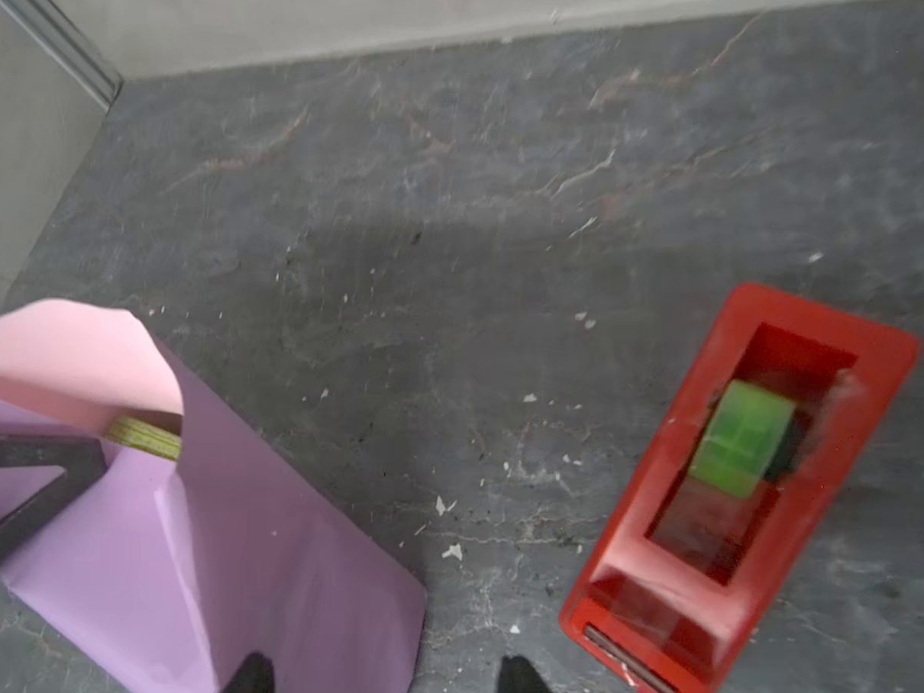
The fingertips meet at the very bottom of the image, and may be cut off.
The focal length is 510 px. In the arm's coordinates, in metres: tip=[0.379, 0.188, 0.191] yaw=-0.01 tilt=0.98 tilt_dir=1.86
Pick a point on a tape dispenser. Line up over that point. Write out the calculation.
Tape dispenser: pixel (632, 560)
Where the gripper would land: (535, 658)
Offset right in the picture ≈ 0.049 m
Offset up in the picture ≈ 0.032 m
Picture right, in the arm's axes = (cos(yaw), sin(yaw)) = (cos(-0.01), sin(-0.01)) = (1.000, -0.010)
Picture up, in the arm's axes = (-sin(yaw), cos(yaw)) = (0.010, 1.000)
Move = offset right · picture right + offset up · picture up = 0.049 · (1.000, -0.010) + 0.032 · (0.010, 1.000) = (0.049, 0.032) m
New position = tip + move = (0.379, 0.188) + (0.049, 0.032) = (0.428, 0.220) m
Distance to move = √(0.049² + 0.032²) = 0.059 m
Already lined up (within 0.02 m)? 0.059 ≥ 0.02, so no
